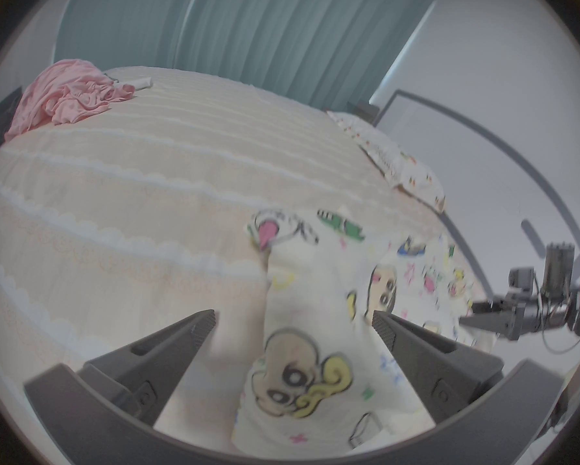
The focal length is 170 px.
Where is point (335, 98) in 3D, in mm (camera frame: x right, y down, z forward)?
(407, -1208, 1243)

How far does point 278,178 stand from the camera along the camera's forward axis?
0.223 m

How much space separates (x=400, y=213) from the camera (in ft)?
1.140

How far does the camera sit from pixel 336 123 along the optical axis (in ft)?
2.654

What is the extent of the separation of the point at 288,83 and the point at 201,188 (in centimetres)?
146.7

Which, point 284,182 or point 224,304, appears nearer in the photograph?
point 224,304

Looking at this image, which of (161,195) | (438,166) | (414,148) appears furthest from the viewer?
(414,148)

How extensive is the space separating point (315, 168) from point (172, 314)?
29.4 centimetres

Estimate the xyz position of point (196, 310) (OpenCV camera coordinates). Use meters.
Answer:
(-0.060, 0.050, 0.094)

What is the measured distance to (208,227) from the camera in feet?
0.442

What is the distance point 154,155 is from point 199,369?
0.719 feet

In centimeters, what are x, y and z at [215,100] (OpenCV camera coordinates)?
(-20.9, -36.7, 37.1)

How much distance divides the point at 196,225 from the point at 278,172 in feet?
0.463

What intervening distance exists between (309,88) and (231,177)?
1.486m

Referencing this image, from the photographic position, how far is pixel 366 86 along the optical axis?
1.129 meters

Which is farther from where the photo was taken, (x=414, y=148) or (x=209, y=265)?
(x=414, y=148)

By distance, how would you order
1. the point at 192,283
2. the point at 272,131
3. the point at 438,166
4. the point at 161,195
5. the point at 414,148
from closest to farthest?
the point at 192,283 < the point at 161,195 < the point at 272,131 < the point at 438,166 < the point at 414,148

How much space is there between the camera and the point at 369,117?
3.662 feet

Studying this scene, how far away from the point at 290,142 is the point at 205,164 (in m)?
0.211

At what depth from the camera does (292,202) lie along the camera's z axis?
0.202m

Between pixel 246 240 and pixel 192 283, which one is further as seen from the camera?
pixel 246 240

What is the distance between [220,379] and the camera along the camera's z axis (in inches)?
2.86

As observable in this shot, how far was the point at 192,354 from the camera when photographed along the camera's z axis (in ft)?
0.214
